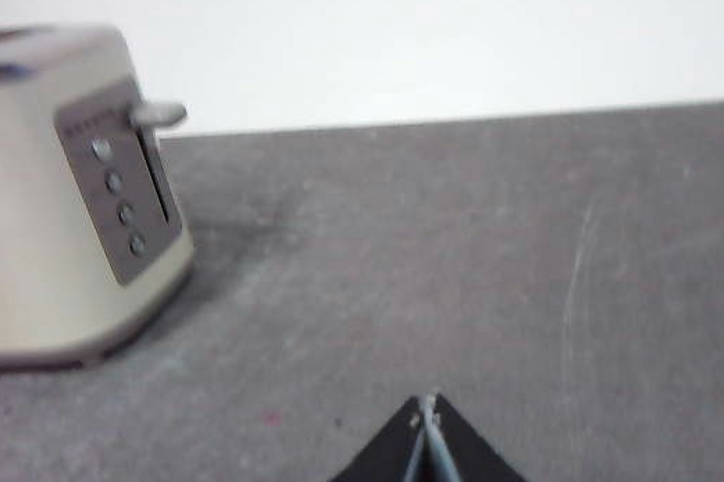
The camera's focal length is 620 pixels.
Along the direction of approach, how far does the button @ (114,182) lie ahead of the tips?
263 millimetres
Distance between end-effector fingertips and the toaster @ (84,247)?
304 millimetres
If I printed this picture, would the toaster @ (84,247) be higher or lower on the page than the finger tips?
higher
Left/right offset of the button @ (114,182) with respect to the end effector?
183 millimetres to the left
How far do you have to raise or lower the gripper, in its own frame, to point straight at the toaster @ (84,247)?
33 millimetres down
